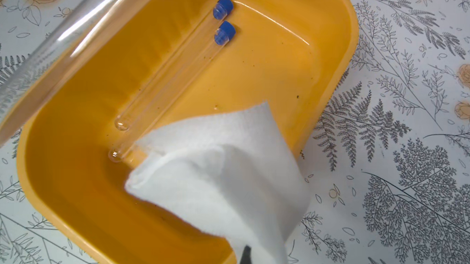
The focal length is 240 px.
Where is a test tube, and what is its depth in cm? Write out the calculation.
Pixel: (187, 68)
Edge pixels: (109, 154), (227, 22)
Apparent size = sqrt((227 - 109)^2 + (154 - 22)^2) = 177 px
True size ≈ 16.0 cm
Distance from the camera = focal length * true size / apparent size = 240 * 16.0 / 177 = 21.7 cm
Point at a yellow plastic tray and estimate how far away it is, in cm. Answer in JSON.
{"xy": [283, 62], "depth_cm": 24.2}
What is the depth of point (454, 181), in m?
0.223
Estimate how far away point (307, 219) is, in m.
0.208
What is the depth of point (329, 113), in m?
0.234
